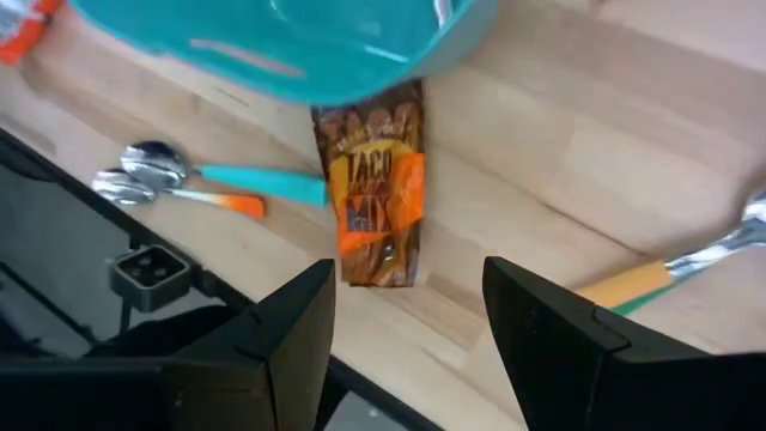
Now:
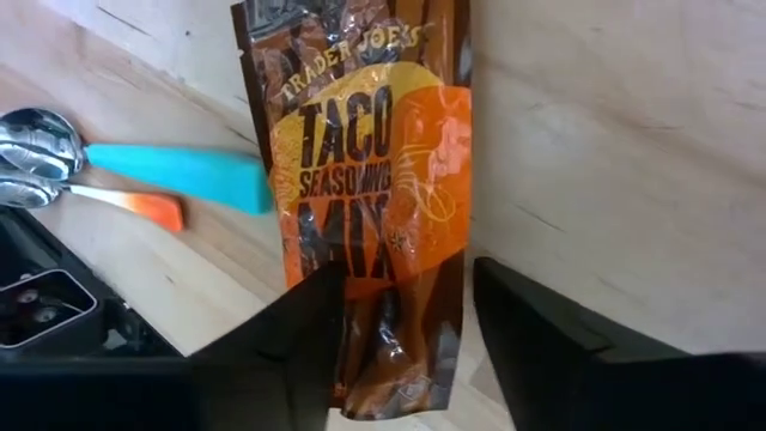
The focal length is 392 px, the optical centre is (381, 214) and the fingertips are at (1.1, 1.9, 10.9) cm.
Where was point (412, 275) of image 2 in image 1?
[399, 228]
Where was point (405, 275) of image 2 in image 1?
[396, 229]
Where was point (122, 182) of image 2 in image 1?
[220, 188]
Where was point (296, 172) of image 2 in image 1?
[345, 185]
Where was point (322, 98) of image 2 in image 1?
[357, 151]
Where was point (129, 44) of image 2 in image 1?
[236, 111]
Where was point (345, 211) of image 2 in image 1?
[368, 202]
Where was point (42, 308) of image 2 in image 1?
[157, 267]
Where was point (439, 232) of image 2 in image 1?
[411, 211]
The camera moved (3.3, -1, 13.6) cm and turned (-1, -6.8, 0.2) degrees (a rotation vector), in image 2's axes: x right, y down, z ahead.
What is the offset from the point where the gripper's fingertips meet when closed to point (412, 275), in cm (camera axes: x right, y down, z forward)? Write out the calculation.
Match in image 1: (399, 228)
Lens distortion: small
With the camera's turn undone = (399, 228) rotated by (1, 6.8, -0.2) degrees = (446, 221)
Disparity in y = 221 - 275 = -54 px
Pixels from centre = 221 - 214 = 7 px
Depth = (focal length * move down - pixels from centre * move ahead) / disparity = (392 * (-1) - 7 * 13.6) / (-54) = (-392 - 95.2) / (-54) = -487.2 / (-54) = 9.0 cm
Right of the camera = (x - centre x) * depth / focal length = (412 - 381) * 9.0 / 392 = 0.7 cm
Down from the camera = (y - centre y) * depth / focal length = (275 - 214) * 9.0 / 392 = 1.4 cm
From the fingertips = (right, down, depth) - fingertips = (0.7, 1.4, 9.0) - (1.1, 1.9, 10.9) = (-0.4, -0.5, -1.9) cm
Would closing now pinch that exact spot? maybe
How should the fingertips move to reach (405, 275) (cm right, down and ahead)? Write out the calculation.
Match in image 1: (396, 229)
Lens distortion: small
With the camera's turn undone = (396, 229) rotated by (1, 6.8, -0.2) degrees = (443, 222)
Disparity in y = 222 - 275 = -53 px
Pixels from centre = 222 - 214 = 8 px
Depth = (focal length * move down - pixels from centre * move ahead) / disparity = (392 * (-1) - 8 * 13.6) / (-53) = (-392 - 108.8) / (-53) = -500.8 / (-53) = 9.4 cm
Right of the camera = (x - centre x) * depth / focal length = (405 - 381) * 9.4 / 392 = 0.6 cm
Down from the camera = (y - centre y) * depth / focal length = (275 - 214) * 9.4 / 392 = 1.5 cm
From the fingertips = (right, down, depth) - fingertips = (0.6, 1.5, 9.4) - (1.1, 1.9, 10.9) = (-0.5, -0.4, -1.5) cm
Would closing now pinch that exact spot? yes
